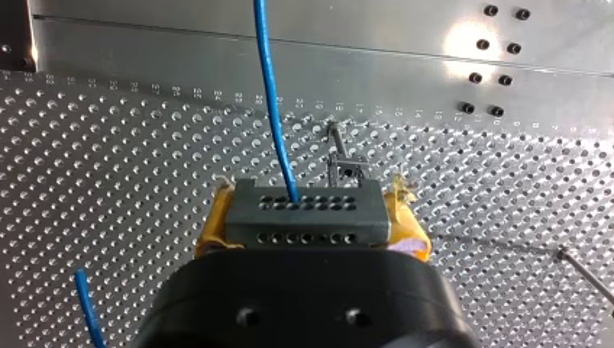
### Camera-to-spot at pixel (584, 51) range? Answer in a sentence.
The spot at pixel (584, 51) is at a depth of 16.3 inches.

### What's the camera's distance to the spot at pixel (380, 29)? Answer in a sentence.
Along the camera's viewing axis, the spot at pixel (380, 29) is 15.9 inches out.

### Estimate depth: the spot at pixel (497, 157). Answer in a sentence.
Along the camera's viewing axis, the spot at pixel (497, 157) is 17.9 inches out.

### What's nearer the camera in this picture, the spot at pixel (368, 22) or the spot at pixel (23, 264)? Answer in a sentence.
Comparing the spot at pixel (368, 22) with the spot at pixel (23, 264), the nearer to the camera is the spot at pixel (368, 22).

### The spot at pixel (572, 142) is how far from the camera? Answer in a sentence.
Measured from the camera, the spot at pixel (572, 142) is 17.7 inches away.

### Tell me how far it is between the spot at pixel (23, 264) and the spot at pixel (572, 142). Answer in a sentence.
The direct distance between the spot at pixel (23, 264) and the spot at pixel (572, 142) works out to 24.1 inches.

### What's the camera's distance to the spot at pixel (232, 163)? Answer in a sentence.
By my estimate, the spot at pixel (232, 163) is 17.8 inches from the camera.

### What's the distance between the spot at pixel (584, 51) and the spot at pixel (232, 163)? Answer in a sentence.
From the spot at pixel (584, 51) to the spot at pixel (232, 163) it is 14.2 inches.

